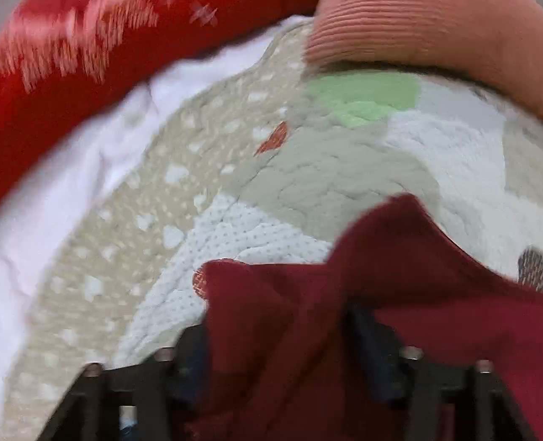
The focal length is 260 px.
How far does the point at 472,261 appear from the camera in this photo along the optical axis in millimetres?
111

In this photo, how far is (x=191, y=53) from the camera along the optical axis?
0.826 feet

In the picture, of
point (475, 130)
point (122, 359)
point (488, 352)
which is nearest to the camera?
point (488, 352)

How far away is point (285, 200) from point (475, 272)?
0.118 metres

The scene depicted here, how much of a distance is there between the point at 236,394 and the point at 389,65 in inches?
10.44

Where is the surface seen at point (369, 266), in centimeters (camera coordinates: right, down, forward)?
(4.7, 2.2, 11.7)

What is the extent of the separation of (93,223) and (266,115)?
152 mm

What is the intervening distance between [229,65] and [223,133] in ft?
0.363

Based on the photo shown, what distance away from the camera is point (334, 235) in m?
0.137

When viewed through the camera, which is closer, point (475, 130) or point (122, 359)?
point (122, 359)

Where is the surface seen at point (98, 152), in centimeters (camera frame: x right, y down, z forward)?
(-15.8, -6.5, 19.5)

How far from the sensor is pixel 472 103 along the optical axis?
0.162 meters

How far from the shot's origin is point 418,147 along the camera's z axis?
0.509 ft

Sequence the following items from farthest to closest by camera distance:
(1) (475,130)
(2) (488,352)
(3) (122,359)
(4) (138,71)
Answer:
(4) (138,71), (1) (475,130), (3) (122,359), (2) (488,352)

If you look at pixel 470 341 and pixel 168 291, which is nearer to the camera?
pixel 470 341

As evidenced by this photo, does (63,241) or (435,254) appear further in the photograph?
(63,241)

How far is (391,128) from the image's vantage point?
16.5 centimetres

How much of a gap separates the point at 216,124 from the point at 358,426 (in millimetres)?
214

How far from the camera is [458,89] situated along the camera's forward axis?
0.170m

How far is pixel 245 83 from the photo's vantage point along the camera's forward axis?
211 mm

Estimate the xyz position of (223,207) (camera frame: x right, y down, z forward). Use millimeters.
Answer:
(-28, -8, 153)

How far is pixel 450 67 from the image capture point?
0.556 ft

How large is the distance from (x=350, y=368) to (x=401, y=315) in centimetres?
3.5
